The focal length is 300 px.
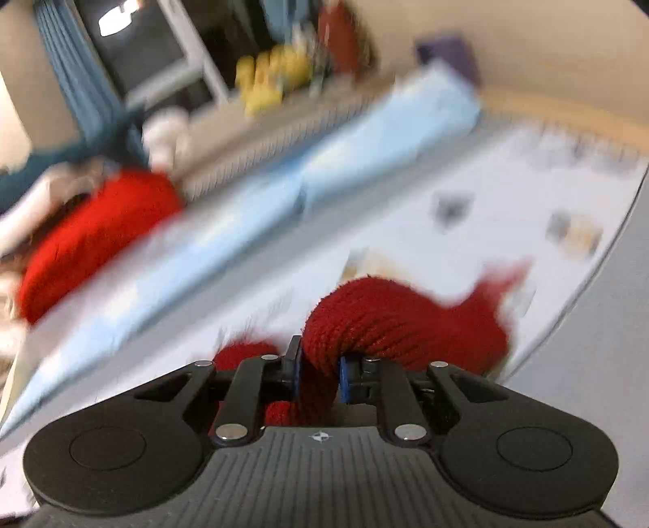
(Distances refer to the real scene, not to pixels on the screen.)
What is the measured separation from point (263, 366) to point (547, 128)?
67.3 centimetres

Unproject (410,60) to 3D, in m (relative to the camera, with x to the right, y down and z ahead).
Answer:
(0.377, -0.905, 1.018)

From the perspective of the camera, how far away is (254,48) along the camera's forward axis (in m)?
1.555

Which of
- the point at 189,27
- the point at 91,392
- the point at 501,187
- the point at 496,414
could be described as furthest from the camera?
the point at 189,27

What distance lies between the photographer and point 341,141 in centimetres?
66.2

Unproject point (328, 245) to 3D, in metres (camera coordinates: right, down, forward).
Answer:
(0.010, -0.042, 0.446)

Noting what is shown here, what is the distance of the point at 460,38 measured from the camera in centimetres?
79.4

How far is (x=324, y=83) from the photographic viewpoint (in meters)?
1.092

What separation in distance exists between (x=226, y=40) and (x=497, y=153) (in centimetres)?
189.6

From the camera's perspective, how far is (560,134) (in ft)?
1.328

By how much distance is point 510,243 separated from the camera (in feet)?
0.974

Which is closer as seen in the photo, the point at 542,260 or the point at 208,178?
the point at 542,260

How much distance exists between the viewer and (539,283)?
0.242 metres

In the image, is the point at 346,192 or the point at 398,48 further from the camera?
the point at 398,48

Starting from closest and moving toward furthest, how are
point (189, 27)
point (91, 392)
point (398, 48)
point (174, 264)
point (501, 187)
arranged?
point (501, 187) < point (91, 392) < point (174, 264) < point (398, 48) < point (189, 27)

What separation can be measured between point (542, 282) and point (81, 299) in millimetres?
912

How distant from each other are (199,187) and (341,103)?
0.658 meters

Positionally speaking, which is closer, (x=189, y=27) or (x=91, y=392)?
(x=91, y=392)

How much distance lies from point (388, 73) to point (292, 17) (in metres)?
0.732

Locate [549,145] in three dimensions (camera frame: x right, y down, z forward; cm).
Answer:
(41.2, -23.3, 39.9)

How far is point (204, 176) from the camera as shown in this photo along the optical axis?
1053 millimetres

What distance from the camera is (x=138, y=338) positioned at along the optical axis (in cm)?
50.0

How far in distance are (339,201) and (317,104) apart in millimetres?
769
